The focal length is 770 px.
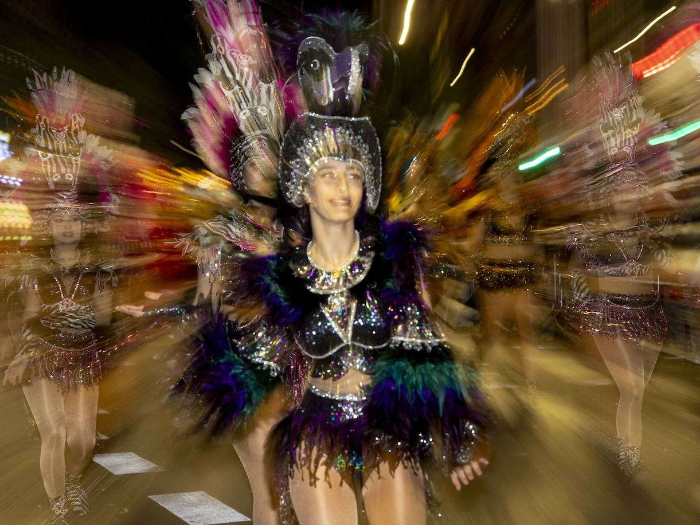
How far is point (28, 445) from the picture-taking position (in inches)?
279

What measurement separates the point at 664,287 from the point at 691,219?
0.55 meters

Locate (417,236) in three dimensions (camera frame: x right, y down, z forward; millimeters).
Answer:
(271, -104, 3080)

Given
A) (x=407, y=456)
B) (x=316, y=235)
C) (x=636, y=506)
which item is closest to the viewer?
(x=407, y=456)

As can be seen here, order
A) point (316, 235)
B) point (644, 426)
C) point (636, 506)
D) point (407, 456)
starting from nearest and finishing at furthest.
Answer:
point (407, 456) < point (316, 235) < point (636, 506) < point (644, 426)

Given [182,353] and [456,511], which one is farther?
[456,511]

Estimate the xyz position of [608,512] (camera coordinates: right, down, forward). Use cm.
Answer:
(157, 152, 468)

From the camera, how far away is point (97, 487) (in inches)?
220

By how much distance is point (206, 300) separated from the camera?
3549 mm

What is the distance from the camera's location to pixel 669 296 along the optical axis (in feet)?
19.0

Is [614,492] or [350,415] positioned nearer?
[350,415]

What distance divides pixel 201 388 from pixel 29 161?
254cm

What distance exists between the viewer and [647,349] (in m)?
5.09

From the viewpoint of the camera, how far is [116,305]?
189 inches

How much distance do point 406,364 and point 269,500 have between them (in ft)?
3.31

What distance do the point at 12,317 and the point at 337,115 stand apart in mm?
2832

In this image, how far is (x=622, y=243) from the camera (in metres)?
5.18

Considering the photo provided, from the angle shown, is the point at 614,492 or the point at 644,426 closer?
the point at 614,492

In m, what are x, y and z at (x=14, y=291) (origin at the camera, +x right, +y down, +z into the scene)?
(-1.99, 0.17, 4.55)

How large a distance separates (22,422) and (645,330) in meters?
6.50

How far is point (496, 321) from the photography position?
8.01 m

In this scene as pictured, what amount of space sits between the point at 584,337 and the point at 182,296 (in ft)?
9.90

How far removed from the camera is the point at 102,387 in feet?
29.3
